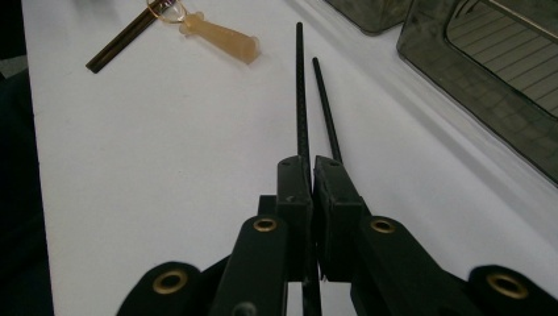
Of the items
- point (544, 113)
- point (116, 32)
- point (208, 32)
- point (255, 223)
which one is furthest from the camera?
point (116, 32)

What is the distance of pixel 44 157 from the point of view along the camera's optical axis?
0.196m

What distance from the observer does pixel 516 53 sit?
0.207 m

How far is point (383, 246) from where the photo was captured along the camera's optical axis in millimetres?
61

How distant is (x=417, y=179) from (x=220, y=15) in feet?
0.742

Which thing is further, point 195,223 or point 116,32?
point 116,32

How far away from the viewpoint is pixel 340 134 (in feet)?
0.605

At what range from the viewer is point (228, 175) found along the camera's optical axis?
17.6cm

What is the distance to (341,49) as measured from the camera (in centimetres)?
22.8

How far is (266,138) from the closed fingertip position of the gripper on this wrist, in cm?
7.9

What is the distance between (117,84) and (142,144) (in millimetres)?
72

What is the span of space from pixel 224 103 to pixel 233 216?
0.088 meters

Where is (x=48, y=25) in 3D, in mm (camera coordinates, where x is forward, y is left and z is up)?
(288, 234, 134)

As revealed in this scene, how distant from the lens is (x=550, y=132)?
0.146m

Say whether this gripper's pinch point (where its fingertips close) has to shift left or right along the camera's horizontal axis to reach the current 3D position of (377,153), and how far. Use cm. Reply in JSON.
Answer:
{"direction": "right", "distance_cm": 5.1}

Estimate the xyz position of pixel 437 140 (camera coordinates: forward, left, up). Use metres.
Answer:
(0.176, -0.098, 0.011)

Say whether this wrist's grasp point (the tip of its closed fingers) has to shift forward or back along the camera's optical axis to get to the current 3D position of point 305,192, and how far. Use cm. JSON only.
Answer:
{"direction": "back", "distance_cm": 3.4}

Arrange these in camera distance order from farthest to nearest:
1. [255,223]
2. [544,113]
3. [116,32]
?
[116,32] → [544,113] → [255,223]

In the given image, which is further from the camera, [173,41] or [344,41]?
[173,41]

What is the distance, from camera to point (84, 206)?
0.172m

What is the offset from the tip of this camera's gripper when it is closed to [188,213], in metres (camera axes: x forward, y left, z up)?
(0.051, 0.060, -0.026)

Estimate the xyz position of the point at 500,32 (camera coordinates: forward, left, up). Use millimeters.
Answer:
(220, -172, 97)

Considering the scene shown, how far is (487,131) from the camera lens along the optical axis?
17.6cm

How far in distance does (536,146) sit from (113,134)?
0.261 m

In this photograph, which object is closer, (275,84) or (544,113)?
(544,113)

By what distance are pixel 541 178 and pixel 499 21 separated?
0.463 feet

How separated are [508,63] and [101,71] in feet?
1.037
